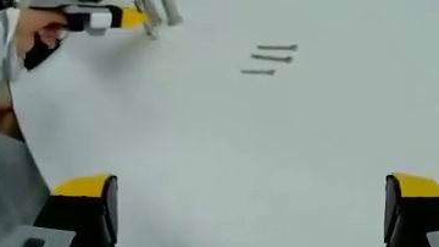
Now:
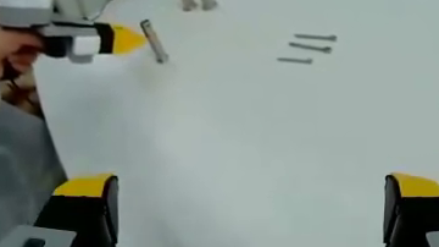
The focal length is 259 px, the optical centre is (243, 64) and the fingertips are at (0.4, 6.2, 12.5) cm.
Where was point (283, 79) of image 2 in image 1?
[249, 90]
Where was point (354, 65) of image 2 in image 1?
[318, 72]
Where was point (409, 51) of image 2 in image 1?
[371, 55]
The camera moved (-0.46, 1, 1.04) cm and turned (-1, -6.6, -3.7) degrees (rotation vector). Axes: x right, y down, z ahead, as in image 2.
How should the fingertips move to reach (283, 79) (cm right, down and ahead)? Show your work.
Same point in image 1: (249, 90)
Lens distortion: small
With the camera's turn undone = (249, 90) rotated by (1, 6.6, 3.7) degrees = (277, 87)
Disparity in y = 87 - 79 = 8 px, too small to triangulate
Depth ≈ 27.0 cm
Right of the camera = (x - centre x) · depth / focal length = (283 - 243) · 27.0 / 259 = 4.2 cm
Down from the camera = (y - centre y) · depth / focal length = (79 - 64) · 27.0 / 259 = 1.6 cm
Offset = (right, down, depth) - fingertips = (4.2, 1.6, 27.0) - (0.4, 6.2, 12.5) = (3.8, -4.6, 14.5) cm
Is that point where the fingertips would close? no
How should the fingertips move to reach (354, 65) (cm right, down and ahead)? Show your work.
Same point in image 1: (318, 72)
Lens distortion: small
With the camera's turn undone = (318, 72) rotated by (1, 6.6, 3.7) degrees = (351, 74)
Disparity in y = 74 - 65 = 9 px, too small to triangulate
Depth ≈ 25.9 cm
Right of the camera ≈ 11.8 cm
Down from the camera ≈ 0.1 cm
Offset = (right, down, depth) - fingertips = (11.8, 0.1, 25.9) - (0.4, 6.2, 12.5) = (11.4, -6.1, 13.4) cm
Is that point where the fingertips would close? no
